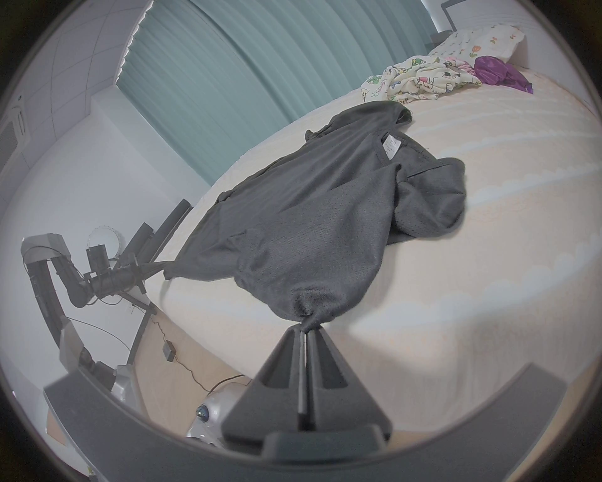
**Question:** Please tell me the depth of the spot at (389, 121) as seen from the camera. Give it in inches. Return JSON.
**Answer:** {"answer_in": 7.9}

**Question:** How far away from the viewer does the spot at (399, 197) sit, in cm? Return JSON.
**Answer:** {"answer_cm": 10.8}

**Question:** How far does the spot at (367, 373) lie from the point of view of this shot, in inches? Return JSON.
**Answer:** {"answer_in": 2.7}

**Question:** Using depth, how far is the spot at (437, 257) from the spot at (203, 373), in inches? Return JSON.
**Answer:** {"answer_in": 42.5}

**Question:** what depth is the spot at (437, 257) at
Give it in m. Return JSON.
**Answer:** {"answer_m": 0.083}

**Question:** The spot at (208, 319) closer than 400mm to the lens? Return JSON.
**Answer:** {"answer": true}

